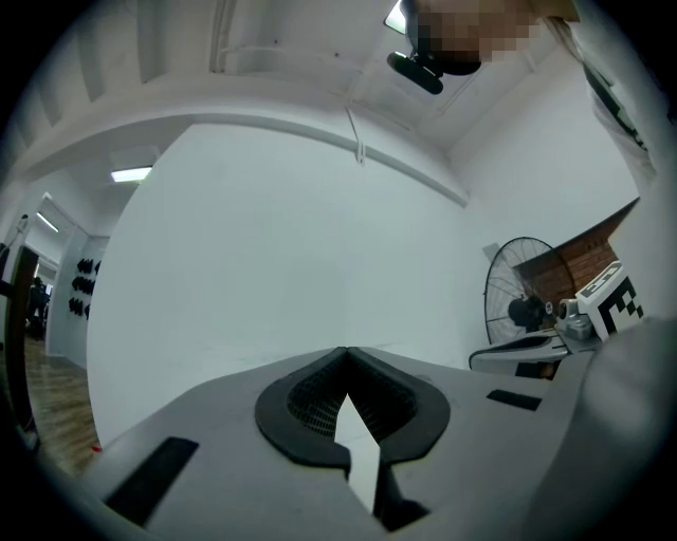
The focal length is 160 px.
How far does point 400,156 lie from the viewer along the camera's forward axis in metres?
0.992

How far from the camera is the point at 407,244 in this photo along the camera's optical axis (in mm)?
722

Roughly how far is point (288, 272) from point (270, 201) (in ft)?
0.929

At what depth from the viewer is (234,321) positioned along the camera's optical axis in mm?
356

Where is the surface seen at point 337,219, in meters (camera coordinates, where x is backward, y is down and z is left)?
(-0.612, -0.201, 0.016)

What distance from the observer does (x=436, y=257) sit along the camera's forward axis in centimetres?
78.5

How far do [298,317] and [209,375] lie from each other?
0.280 metres

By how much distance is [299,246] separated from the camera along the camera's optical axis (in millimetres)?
505

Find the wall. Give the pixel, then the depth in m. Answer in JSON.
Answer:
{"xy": [263, 243], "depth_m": 0.462}

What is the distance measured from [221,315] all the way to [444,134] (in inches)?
106.77

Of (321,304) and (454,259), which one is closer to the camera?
(321,304)

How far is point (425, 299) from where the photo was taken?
638 millimetres

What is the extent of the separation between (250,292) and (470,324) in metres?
1.028

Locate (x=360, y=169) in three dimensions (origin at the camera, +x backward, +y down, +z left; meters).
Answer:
(-0.820, -0.575, -0.104)

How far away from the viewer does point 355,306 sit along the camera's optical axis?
50.2 centimetres

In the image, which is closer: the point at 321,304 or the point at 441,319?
the point at 321,304

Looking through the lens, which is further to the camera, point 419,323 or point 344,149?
point 344,149

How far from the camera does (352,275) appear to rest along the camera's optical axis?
1.777 ft
